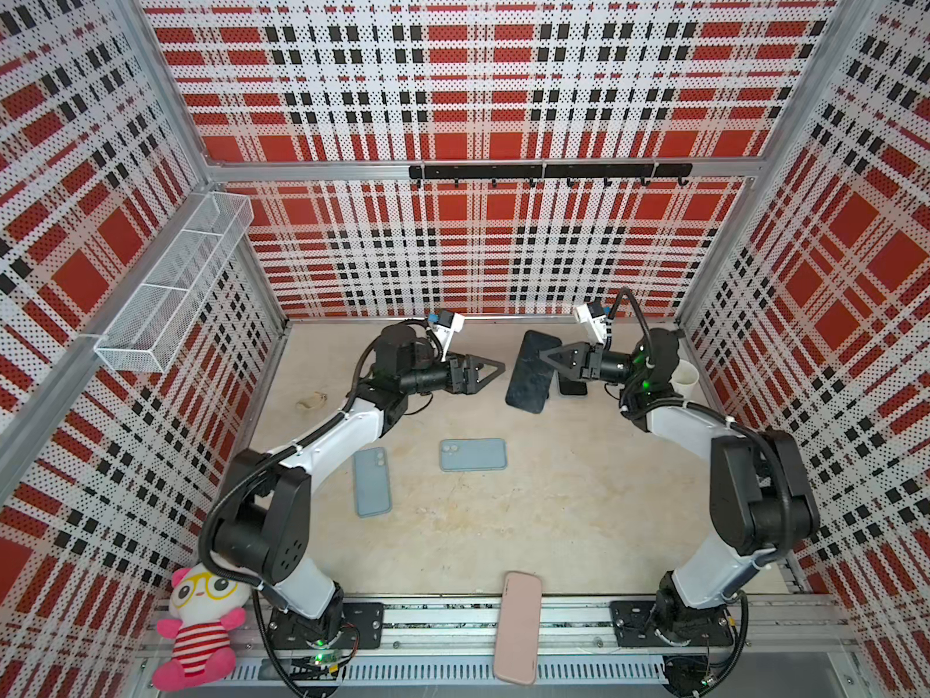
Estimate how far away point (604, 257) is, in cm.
113.3
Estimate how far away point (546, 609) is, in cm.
76.5
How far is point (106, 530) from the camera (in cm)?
67.2
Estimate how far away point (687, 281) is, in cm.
117.9
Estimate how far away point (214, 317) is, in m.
0.969
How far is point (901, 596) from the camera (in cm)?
65.8
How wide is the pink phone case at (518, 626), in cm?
7.5
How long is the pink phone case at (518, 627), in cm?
16.7
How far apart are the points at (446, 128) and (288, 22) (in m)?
0.316
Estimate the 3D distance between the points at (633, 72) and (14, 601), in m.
1.240
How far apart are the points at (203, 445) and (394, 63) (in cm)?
85.9
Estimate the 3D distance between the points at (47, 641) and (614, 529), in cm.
91.4
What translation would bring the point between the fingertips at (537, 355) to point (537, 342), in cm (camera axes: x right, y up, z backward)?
-0.1, 2.4, -0.3
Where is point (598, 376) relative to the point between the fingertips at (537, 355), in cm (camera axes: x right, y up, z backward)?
9.2, -3.7, 5.9
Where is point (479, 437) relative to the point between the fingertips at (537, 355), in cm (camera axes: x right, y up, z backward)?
-10.1, -18.7, -20.3
